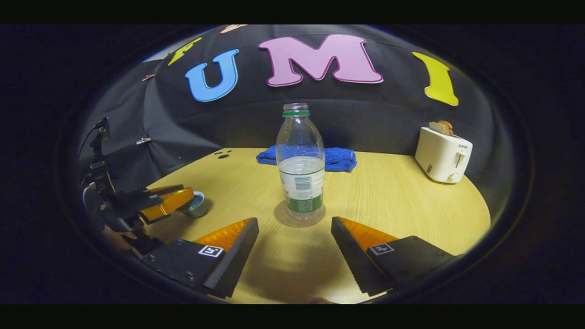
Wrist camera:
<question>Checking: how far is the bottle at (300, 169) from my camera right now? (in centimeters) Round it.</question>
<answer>19</answer>
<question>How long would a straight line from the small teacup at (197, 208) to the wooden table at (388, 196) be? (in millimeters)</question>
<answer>433</answer>
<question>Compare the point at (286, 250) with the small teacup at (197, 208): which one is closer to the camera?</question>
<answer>point at (286, 250)</answer>
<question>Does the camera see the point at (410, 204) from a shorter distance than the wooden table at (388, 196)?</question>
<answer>Yes</answer>
